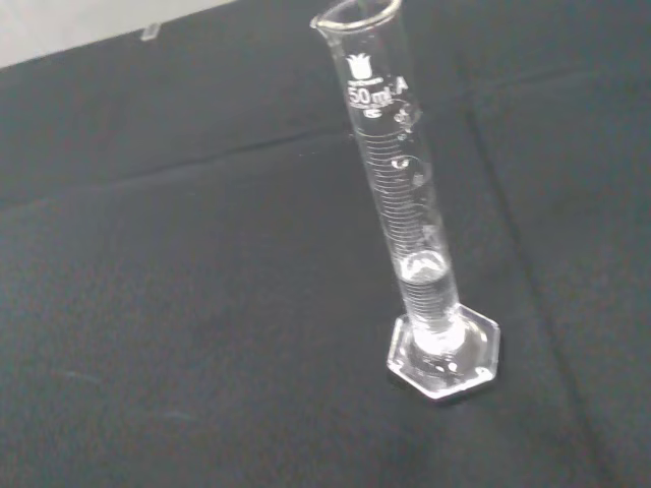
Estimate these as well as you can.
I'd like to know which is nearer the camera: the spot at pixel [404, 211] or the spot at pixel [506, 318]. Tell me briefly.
That's the spot at pixel [404, 211].
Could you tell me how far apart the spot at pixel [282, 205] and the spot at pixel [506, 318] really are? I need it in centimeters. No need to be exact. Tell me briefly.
Roughly 20 centimeters.
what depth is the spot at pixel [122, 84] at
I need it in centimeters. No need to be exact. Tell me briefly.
It's 70 centimeters away.
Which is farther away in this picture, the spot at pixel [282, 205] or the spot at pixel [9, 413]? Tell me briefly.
The spot at pixel [282, 205] is more distant.
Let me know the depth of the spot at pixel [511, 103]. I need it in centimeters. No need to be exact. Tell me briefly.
Looks like 49 centimeters.
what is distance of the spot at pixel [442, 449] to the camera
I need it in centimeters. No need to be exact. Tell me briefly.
Close to 30 centimeters.
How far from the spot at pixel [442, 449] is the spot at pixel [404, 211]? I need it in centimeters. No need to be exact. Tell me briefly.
Around 12 centimeters.
